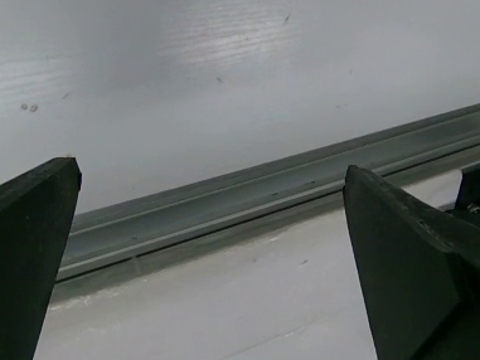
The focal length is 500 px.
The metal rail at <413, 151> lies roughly 13.4 in from the fingertips.
